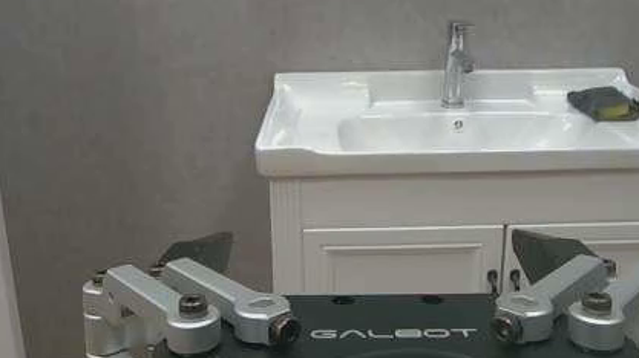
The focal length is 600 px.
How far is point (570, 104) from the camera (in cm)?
132.8
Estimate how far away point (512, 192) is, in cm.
97.5
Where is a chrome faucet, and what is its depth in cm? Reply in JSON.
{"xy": [460, 65], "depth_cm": 130.8}
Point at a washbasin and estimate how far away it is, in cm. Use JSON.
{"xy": [365, 123], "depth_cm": 127.8}
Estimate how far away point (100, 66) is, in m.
1.37
